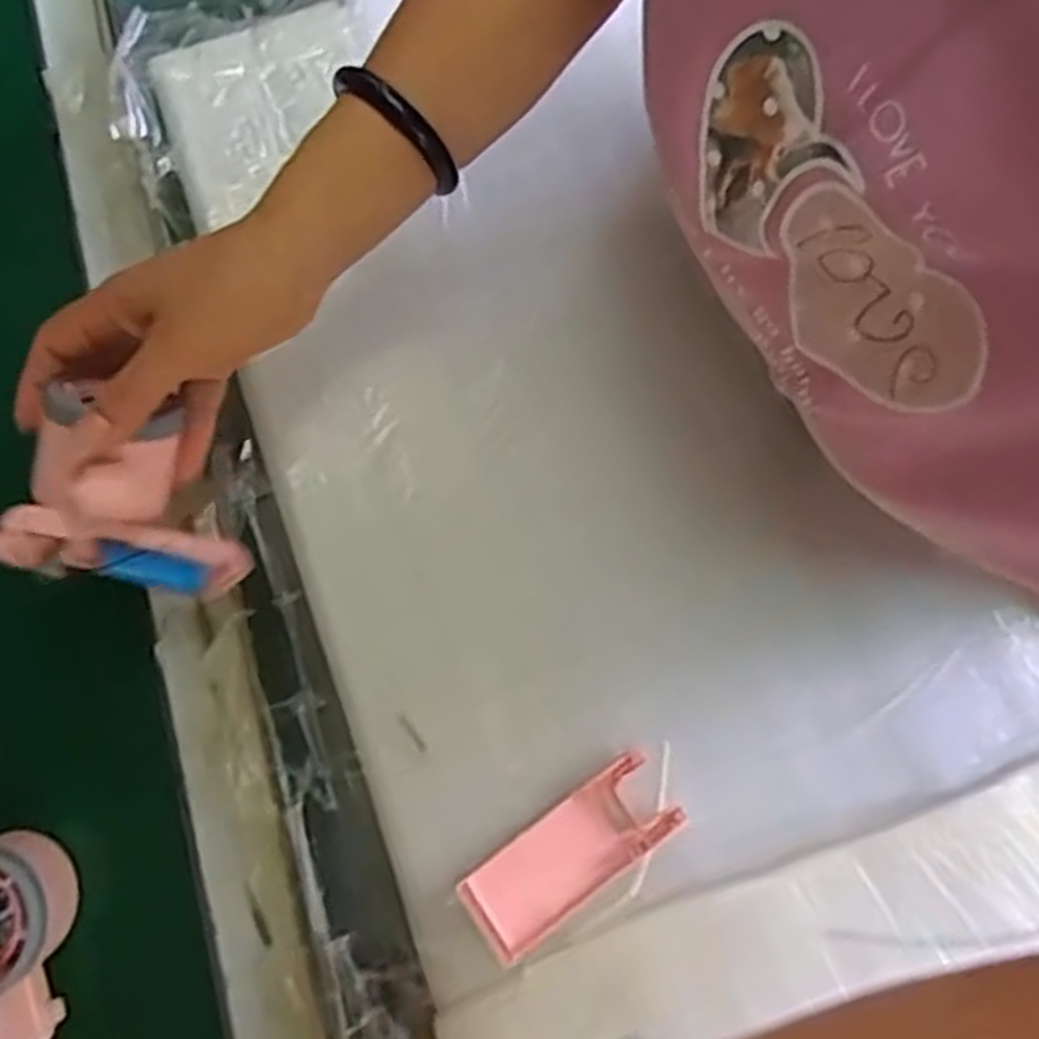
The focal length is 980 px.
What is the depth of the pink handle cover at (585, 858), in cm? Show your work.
Edges: (495, 956), (681, 808)
Physical span ≈ 10.8 cm
Span in the image = sqrt((681 - 495)^2 + (956 - 808)^2) = 238 px
Distance = focal length * physical span / span in the image = 980 * 10.8 / 238 = 44.5 cm
